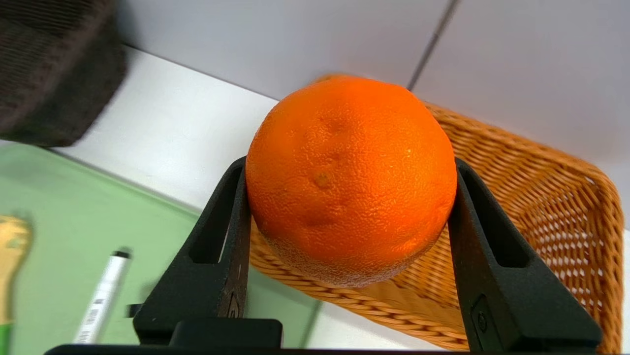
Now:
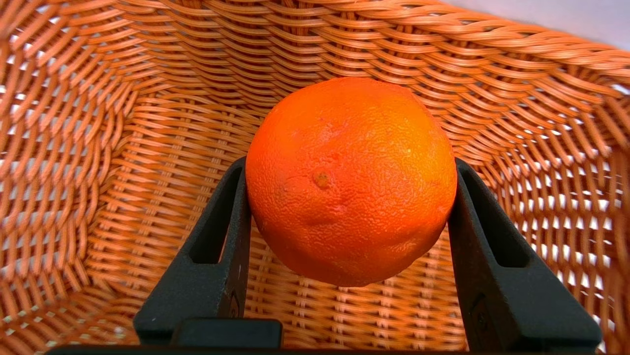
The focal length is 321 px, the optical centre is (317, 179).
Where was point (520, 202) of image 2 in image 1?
[541, 237]
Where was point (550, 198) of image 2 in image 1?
[557, 233]
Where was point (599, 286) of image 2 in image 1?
[582, 273]
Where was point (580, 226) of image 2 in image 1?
[573, 246]
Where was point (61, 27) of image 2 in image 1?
hidden
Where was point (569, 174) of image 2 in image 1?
[567, 221]
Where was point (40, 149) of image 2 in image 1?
hidden
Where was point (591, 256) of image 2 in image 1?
[578, 260]
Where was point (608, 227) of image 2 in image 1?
[586, 245]
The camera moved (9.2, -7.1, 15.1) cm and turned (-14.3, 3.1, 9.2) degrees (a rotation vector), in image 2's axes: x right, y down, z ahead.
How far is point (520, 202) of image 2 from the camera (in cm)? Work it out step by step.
Same point in image 1: (541, 237)
Lens distortion: small
With the camera's turn undone = (541, 237) rotated by (14.3, -3.1, -9.2) degrees = (516, 122)
Parallax in y = 122 − 202 = -80 px
Pixels from centre = 122 − 179 = -57 px
Depth = (focal length × move down − pixels from centre × move ahead) ÷ parallax = (321 × (-7.1) − (-57) × 15.1) ÷ (-80) = (-2279.1 − (-860.7)) ÷ (-80) = -1418.4 ÷ (-80) = 17.7 cm
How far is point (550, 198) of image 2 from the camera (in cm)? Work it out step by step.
Same point in image 1: (557, 233)
Lens distortion: small
With the camera's turn undone = (557, 233) rotated by (14.3, -3.1, -9.2) degrees = (531, 116)
Parallax in y = 116 − 198 = -82 px
Pixels from centre = 116 − 179 = -63 px
Depth = (focal length × move down − pixels from centre × move ahead) ÷ parallax = (321 × (-7.1) − (-63) × 15.1) ÷ (-82) = (-2279.1 − (-951.3)) ÷ (-82) = -1327.8 ÷ (-82) = 16.2 cm
